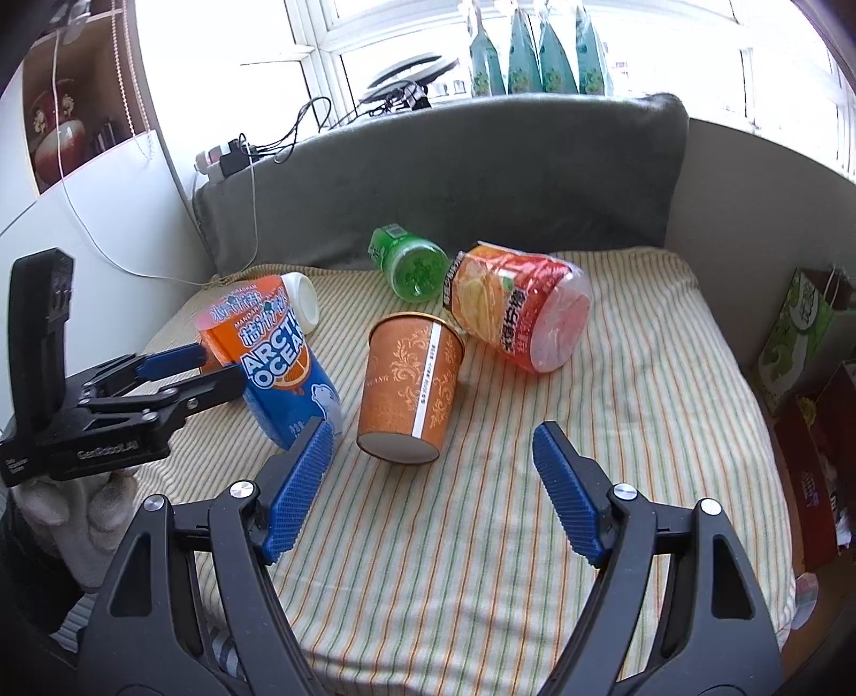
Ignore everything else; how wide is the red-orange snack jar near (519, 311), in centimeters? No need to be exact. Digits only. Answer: 7
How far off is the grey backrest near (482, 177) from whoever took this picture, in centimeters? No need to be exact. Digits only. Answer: 38
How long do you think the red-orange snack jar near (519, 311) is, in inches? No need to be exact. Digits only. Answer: 5
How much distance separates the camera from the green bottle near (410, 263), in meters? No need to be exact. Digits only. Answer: 0.32
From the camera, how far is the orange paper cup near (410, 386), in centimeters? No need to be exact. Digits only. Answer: 19
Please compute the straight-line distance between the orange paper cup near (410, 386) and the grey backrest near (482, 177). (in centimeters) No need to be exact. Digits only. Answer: 31
